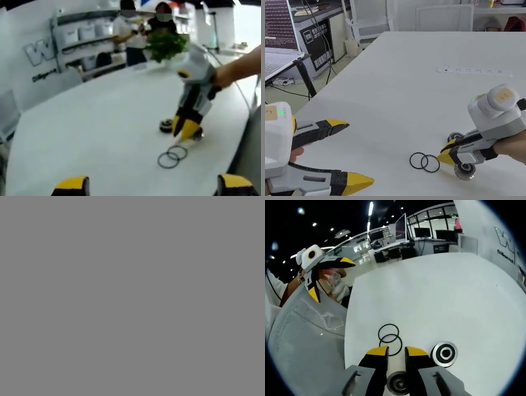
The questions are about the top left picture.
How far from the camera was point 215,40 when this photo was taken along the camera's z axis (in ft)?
6.000

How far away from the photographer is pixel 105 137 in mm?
372

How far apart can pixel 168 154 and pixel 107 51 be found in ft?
9.679

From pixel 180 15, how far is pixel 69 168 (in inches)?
170.65

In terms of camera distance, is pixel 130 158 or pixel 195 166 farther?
pixel 130 158

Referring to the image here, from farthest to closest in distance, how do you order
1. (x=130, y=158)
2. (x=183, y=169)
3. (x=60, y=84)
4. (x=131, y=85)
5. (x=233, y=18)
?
(x=233, y=18) → (x=60, y=84) → (x=131, y=85) → (x=130, y=158) → (x=183, y=169)

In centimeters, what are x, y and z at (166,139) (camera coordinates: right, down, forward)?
(8.7, 10.1, 31.1)

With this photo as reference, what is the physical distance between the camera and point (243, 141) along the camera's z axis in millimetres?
242

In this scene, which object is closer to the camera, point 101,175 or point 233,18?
point 101,175

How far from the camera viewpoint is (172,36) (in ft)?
2.887

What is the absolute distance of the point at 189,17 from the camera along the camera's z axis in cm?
381.3

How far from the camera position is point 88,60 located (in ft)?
7.654

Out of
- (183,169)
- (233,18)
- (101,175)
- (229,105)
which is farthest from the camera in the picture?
(233,18)

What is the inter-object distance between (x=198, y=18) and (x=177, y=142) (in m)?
5.776

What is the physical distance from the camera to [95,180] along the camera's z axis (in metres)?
0.237

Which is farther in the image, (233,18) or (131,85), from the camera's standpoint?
(233,18)

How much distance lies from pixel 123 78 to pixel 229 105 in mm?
735

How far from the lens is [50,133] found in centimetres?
45.7

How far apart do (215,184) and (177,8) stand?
431.0cm

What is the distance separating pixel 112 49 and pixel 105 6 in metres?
1.056

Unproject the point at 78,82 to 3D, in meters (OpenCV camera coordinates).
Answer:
(-0.531, -0.170, 1.310)

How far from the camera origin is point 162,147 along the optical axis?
0.290 m

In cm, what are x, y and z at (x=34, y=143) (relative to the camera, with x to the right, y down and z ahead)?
(-38.2, 15.8, 41.5)
